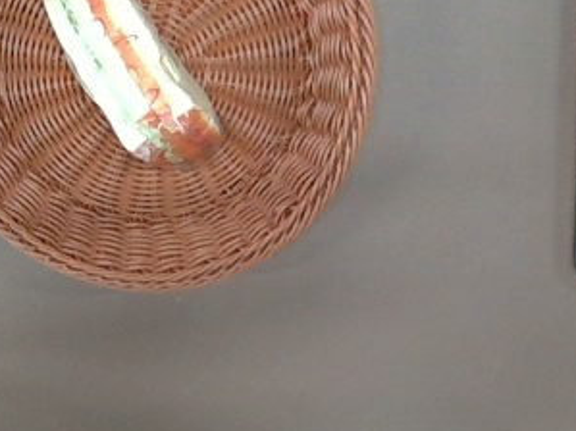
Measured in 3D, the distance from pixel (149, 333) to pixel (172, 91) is 22.9 cm.
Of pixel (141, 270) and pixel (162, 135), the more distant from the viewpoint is pixel (141, 270).
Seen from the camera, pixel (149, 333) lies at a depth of 57.5 cm.
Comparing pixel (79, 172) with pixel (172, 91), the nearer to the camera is pixel (172, 91).
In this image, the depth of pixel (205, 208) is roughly 54.1 cm.
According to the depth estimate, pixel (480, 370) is 61.4 cm from the camera.
